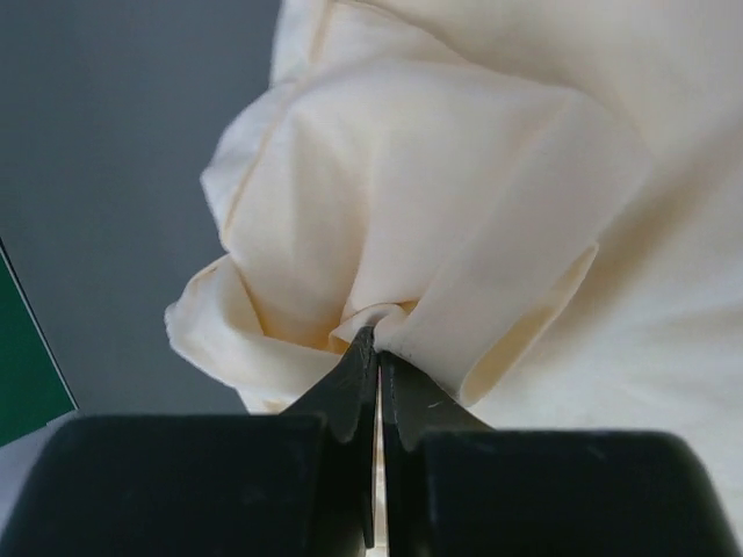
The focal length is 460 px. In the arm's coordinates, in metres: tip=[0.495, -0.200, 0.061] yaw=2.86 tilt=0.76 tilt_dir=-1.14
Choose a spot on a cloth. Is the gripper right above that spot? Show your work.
Cloth: pixel (502, 182)
Spot straight below the gripper: (426, 306)
Error right in the picture ~ 0.032 m
Error up in the picture ~ 0.050 m
Picture right, in the arm's axes = (cos(yaw), sin(yaw)) = (cos(2.86), sin(2.86)) = (-0.961, 0.278)
Picture up, in the arm's axes = (-sin(yaw), cos(yaw)) = (-0.278, -0.961)
Move = error right * picture right + error up * picture up = 0.032 * (-0.961, 0.278) + 0.050 * (-0.278, -0.961) = (-0.045, -0.039) m
Goal = tip + move = (0.495, -0.200) + (-0.045, -0.039) = (0.450, -0.239) m
Length of the move = sqrt((-0.045)**2 + (-0.039)**2) = 0.060 m
Lined up (within 0.02 m)? 0.060 >= 0.02, so no
